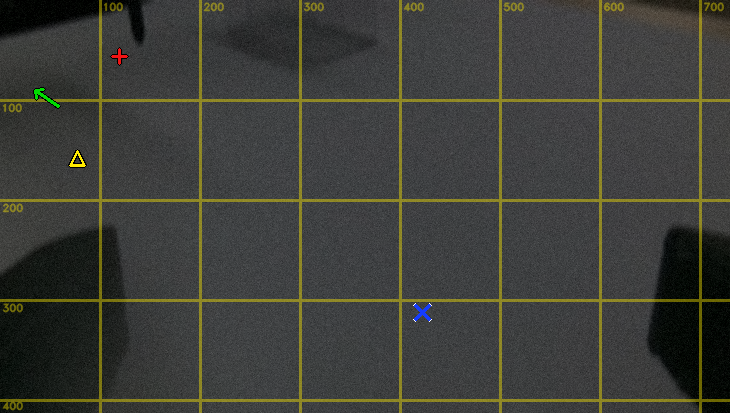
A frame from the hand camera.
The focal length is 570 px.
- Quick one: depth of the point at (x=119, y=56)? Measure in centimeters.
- 44.4 cm.
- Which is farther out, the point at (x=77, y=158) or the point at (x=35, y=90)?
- The point at (x=35, y=90).
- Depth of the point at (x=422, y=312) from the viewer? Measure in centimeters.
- 20.3 cm.
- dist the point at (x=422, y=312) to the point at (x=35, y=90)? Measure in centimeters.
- 34.8 cm.
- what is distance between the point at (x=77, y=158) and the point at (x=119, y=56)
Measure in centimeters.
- 16.5 cm.
